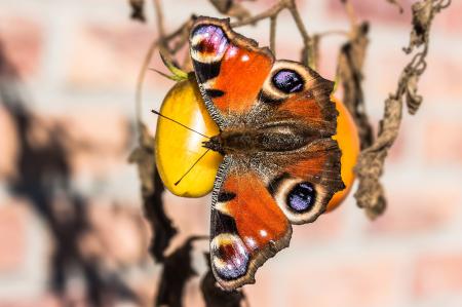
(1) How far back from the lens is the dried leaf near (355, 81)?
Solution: 249 millimetres
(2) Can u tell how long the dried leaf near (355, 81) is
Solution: 26 millimetres
